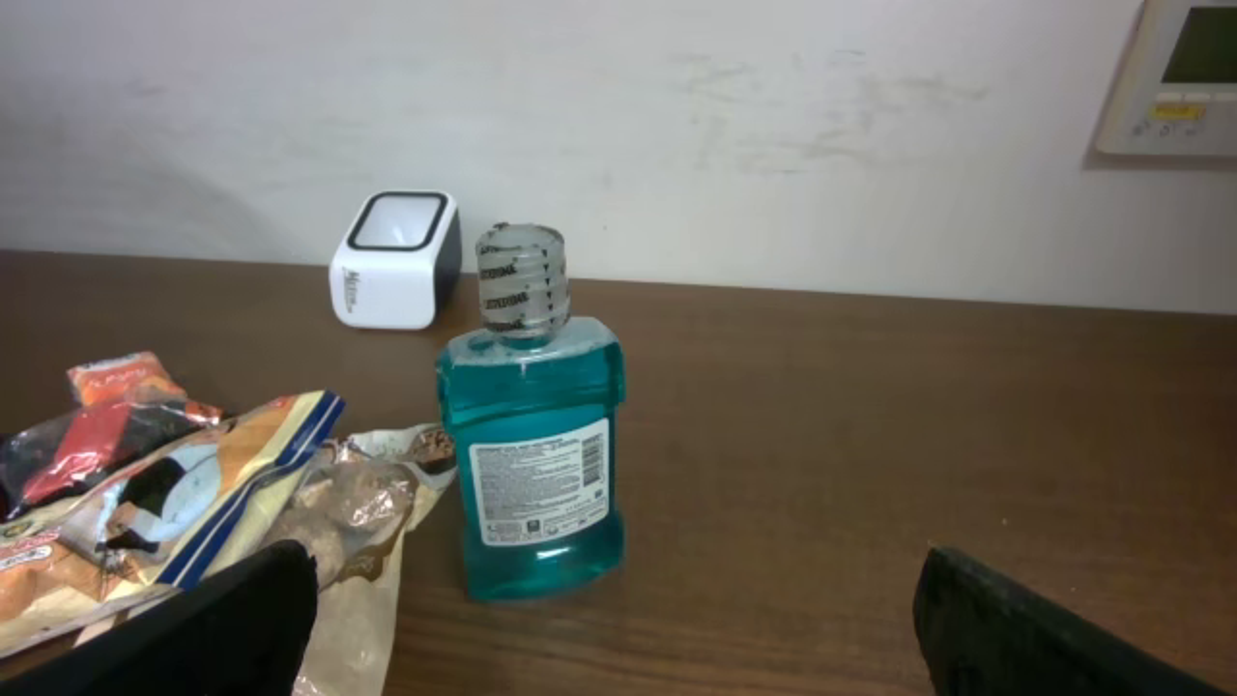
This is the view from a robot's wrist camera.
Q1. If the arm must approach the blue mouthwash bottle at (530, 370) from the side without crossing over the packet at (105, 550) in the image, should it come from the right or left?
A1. right

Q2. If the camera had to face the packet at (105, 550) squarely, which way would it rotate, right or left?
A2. left

